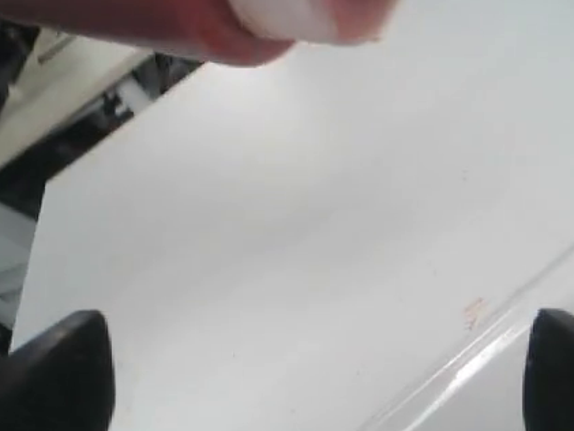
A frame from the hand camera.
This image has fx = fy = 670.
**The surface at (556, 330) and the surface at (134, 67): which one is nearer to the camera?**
The surface at (556, 330).

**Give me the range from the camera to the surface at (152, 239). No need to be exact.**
649 mm.

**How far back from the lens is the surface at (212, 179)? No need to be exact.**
667 mm.

